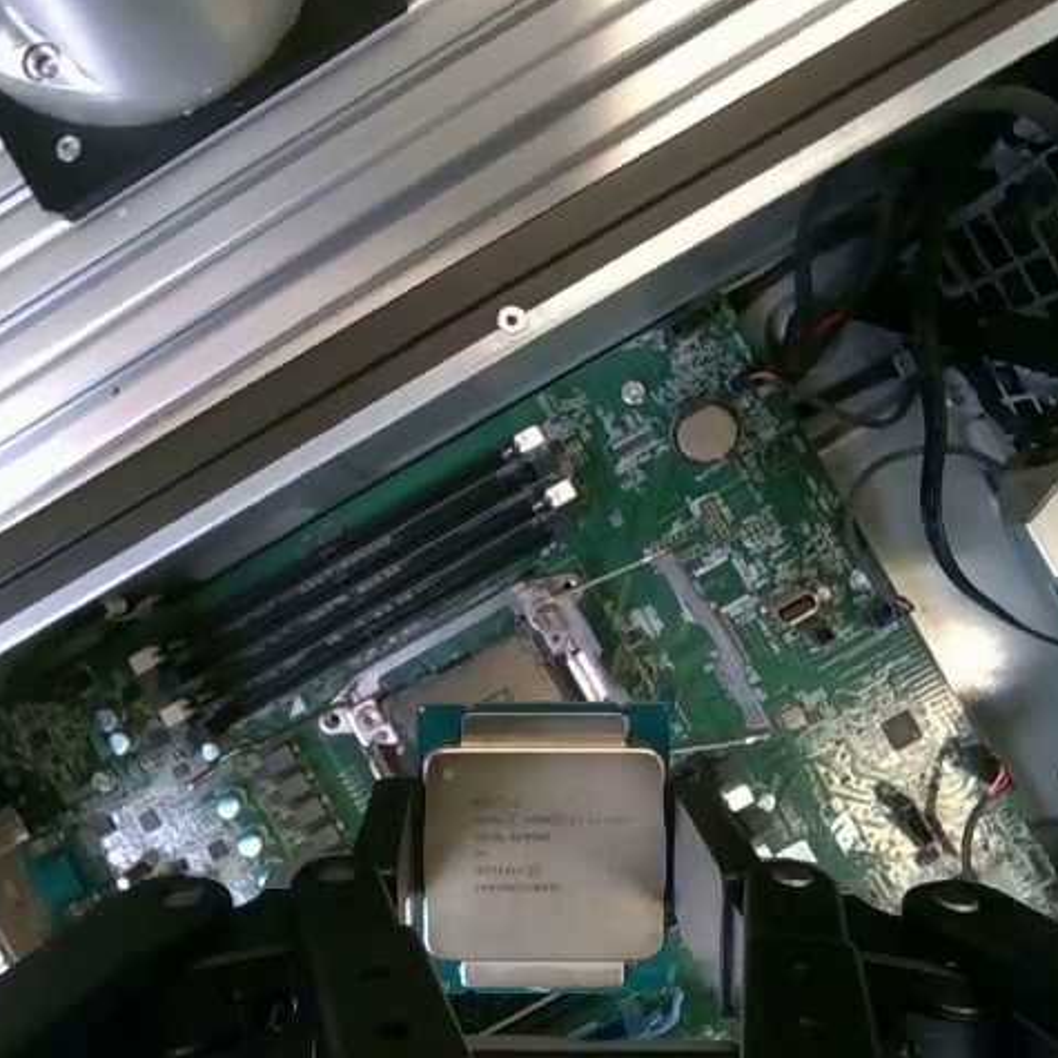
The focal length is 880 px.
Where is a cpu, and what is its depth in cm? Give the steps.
Pixel: (542, 858)
Edges: (535, 990), (544, 705)
Span in the image = √((544 − 535)² + (990 − 705)²) = 285 px
Physical span ≈ 4.4 cm
Distance from the camera = focal length × physical span / span in the image = 880 × 4.4 / 285 = 13.6 cm
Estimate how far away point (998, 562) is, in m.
0.31
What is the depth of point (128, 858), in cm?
31.0
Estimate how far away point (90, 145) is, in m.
0.32
